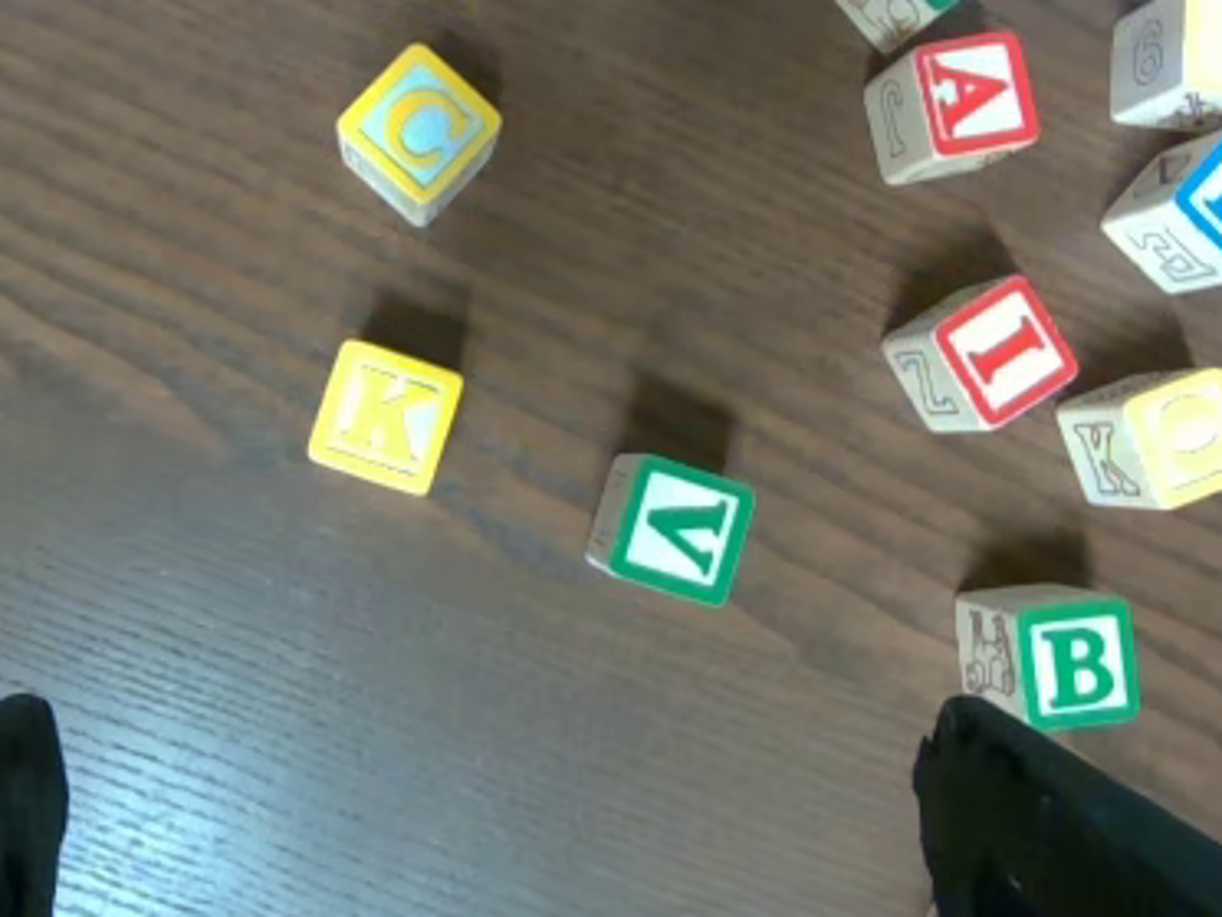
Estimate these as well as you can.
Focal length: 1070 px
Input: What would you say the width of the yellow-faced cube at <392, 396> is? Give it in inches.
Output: 1.2 in.
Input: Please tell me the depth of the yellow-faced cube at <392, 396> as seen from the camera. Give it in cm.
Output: 25.2 cm.
